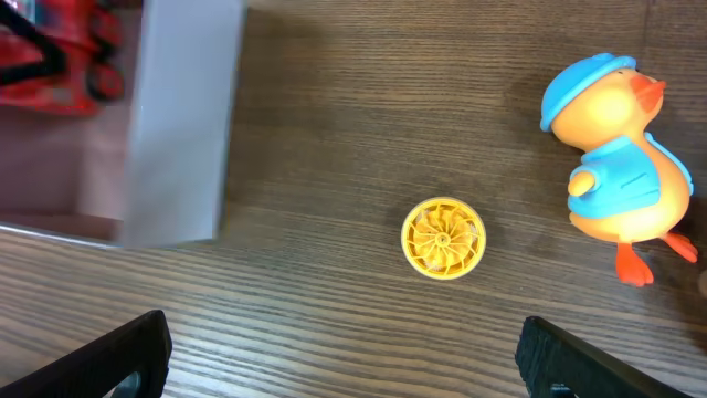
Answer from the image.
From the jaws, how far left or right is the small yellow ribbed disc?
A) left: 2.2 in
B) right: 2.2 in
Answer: B)
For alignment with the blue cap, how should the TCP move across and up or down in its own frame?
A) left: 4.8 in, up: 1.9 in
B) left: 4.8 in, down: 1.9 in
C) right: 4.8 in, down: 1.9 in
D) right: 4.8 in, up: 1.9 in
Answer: D)
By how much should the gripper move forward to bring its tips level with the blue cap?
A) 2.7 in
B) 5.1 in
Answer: B)
